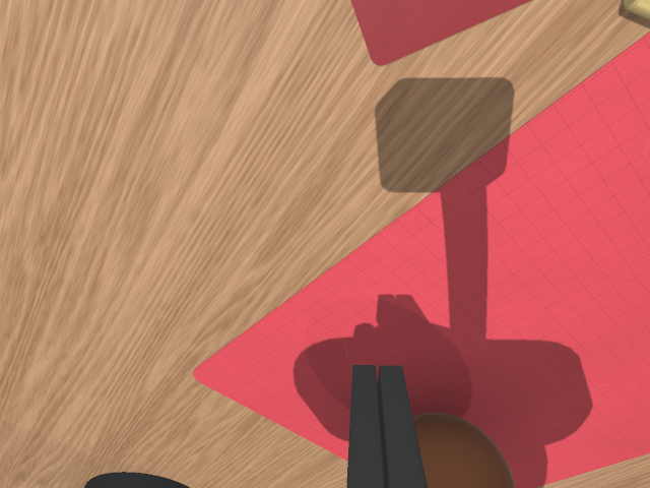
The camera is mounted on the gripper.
1. ok so point (59,320) and point (6,429), which one is further away from the camera in this shot
Point (6,429)
2. ok so the ball @ (459,453) and point (528,454), which one is further away from the camera in this shot
Point (528,454)
3. ok so point (594,303) and point (332,6), which one is further away from the camera in this shot
Point (594,303)
4. depth from camera for point (349,294)
Around 168 millimeters
